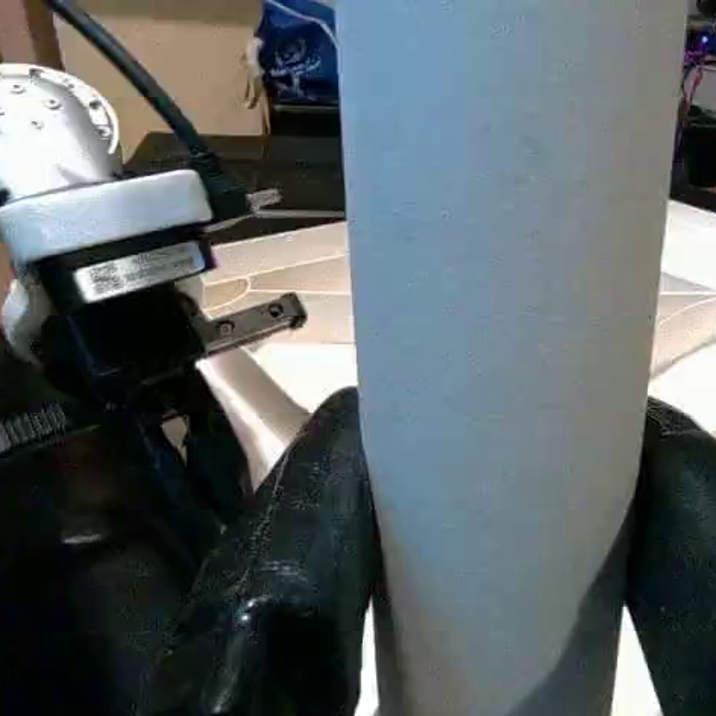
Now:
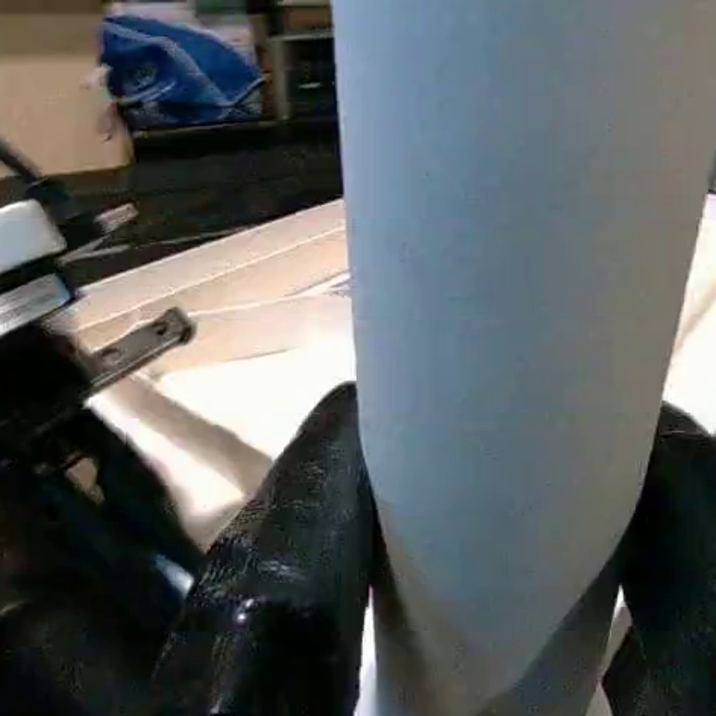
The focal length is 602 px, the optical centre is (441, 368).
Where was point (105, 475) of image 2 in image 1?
[192, 437]
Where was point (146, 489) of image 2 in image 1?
[227, 457]
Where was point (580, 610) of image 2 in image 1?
on the gripper
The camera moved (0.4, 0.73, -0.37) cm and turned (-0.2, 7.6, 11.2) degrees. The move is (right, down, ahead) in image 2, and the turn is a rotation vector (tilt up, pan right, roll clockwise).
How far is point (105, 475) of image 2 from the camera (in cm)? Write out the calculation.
Match in image 1: (192, 437)
Lens distortion: small
Corrected for the turn = (192, 437) rotated by (0.2, -7.6, -11.2) degrees = (113, 498)
Shift in y = 498 - 475 = 23 px
Pixels from centre = 498 - 368 = 130 px
Depth = (focal length · move down - pixels from centre · move ahead) / shift = (602 · 0.73 - 130 · (-0.37)) / 23 = (439.46 - (-48.1)) / 23 = 487.56 / 23 = 21.2 cm
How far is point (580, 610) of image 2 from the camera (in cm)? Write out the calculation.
Match in image 1: it moves with the camera, so can't triangulate
Depth ≈ 7.4 cm
